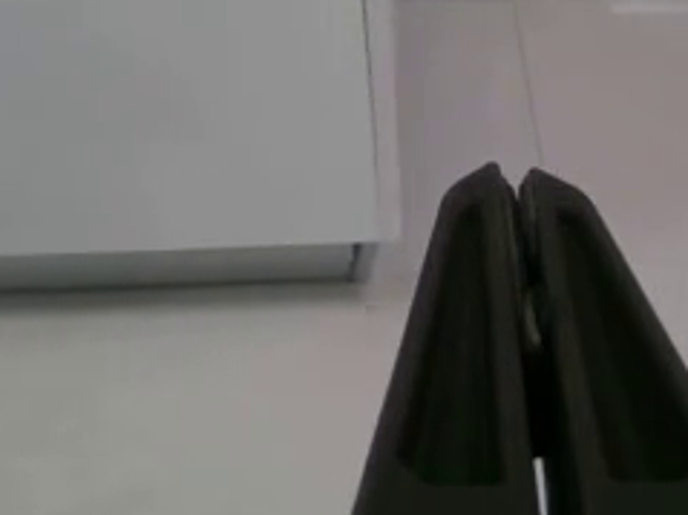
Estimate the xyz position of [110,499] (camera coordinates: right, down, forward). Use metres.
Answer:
(-0.197, 0.206, 0.838)

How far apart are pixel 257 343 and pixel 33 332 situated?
0.726 ft

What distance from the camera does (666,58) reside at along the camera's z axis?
116.3 cm

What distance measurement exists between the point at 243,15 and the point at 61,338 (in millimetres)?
420

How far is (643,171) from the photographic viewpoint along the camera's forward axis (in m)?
1.039

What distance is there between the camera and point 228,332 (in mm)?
933

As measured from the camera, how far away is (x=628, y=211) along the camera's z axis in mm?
1000

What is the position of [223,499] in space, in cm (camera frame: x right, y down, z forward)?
(-10.1, 20.6, 82.6)

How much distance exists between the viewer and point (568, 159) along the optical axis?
1058mm

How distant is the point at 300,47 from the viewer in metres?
0.698

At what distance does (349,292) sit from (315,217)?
138mm

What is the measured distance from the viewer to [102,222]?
85.5cm

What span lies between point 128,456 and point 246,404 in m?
0.110

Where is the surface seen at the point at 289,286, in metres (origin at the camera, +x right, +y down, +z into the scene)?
(-0.053, 0.028, 0.962)

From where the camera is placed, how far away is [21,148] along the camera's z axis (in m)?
0.786

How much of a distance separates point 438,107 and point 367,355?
1.260 ft

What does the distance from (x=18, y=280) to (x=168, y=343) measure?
0.599 feet

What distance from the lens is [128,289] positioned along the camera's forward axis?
38.56 inches
